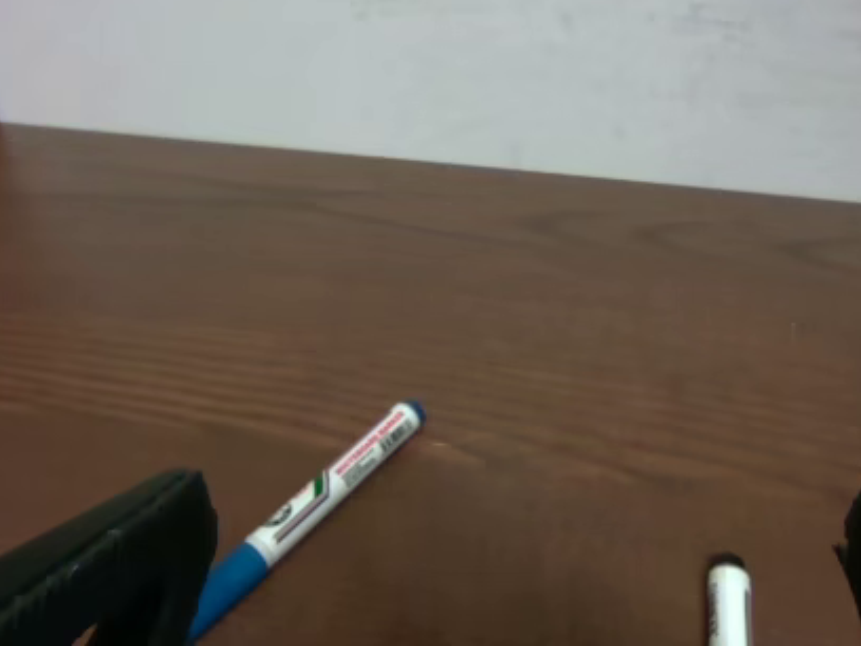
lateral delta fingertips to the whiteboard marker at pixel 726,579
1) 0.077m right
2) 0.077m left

1

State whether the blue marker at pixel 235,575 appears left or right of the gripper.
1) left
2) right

1

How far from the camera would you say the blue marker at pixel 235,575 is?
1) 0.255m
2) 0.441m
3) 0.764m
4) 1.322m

1

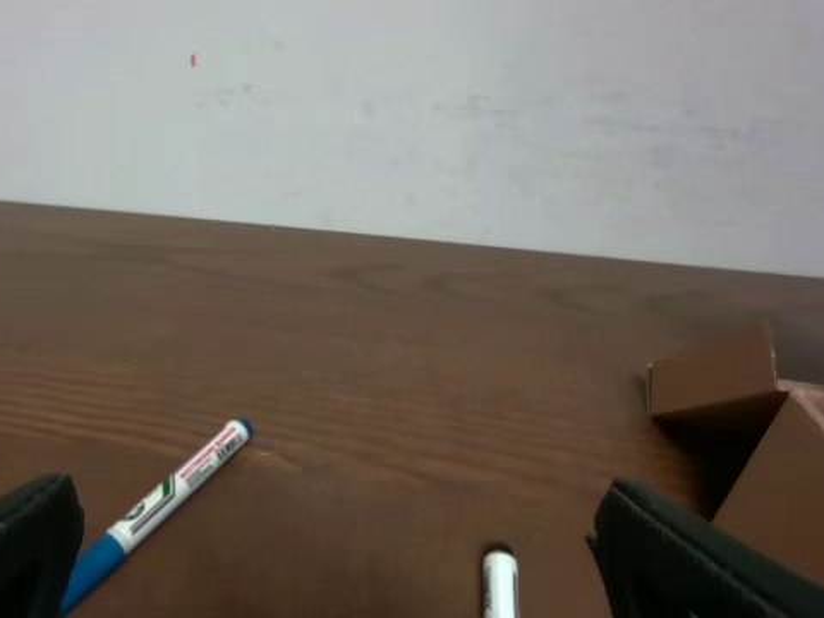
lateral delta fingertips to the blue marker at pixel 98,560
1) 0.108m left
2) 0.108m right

1

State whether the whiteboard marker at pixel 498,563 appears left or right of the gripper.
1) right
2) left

1

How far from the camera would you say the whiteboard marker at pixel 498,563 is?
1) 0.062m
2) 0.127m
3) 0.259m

3

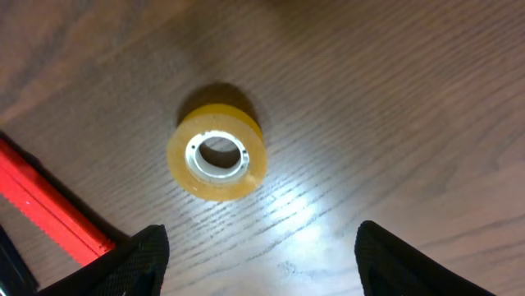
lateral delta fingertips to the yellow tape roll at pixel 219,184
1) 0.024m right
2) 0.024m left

2

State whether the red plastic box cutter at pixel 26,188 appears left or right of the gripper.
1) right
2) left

2

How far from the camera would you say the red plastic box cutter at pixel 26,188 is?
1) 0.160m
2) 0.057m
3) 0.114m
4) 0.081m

1

